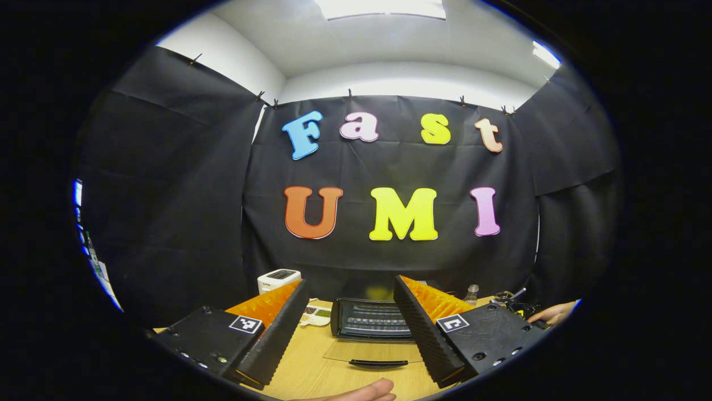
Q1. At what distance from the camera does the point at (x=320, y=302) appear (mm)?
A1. About 709 mm.

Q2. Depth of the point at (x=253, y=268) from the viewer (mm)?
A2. About 863 mm.

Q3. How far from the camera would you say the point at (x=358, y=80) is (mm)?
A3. About 1538 mm.

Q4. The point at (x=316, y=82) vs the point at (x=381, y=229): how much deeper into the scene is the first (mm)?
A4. About 718 mm.

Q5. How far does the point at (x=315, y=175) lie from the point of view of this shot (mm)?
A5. About 939 mm.

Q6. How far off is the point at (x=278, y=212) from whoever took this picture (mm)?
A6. About 909 mm.

